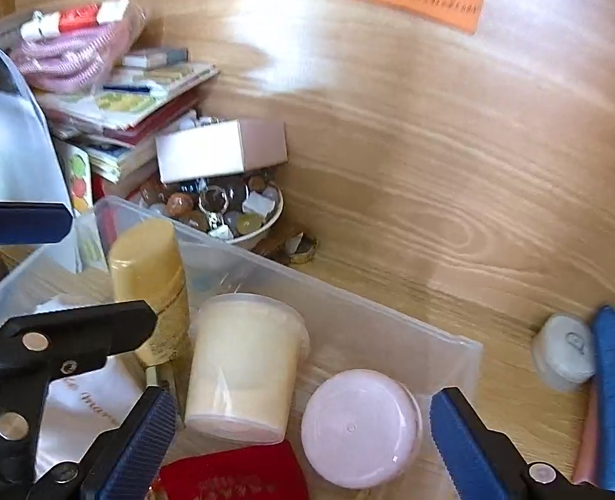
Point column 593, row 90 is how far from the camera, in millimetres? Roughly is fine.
191 millimeters.
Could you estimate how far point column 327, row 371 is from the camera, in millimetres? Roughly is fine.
248 millimeters.
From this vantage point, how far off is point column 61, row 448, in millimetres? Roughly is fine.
126 millimeters.
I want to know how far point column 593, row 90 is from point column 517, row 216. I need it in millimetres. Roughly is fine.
117 millimeters.
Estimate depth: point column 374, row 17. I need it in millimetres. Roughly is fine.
226 millimeters.
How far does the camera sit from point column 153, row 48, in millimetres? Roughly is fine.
271 millimeters.
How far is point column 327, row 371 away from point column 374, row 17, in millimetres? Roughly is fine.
241 millimeters.
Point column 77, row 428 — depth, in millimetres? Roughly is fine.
139 millimeters.
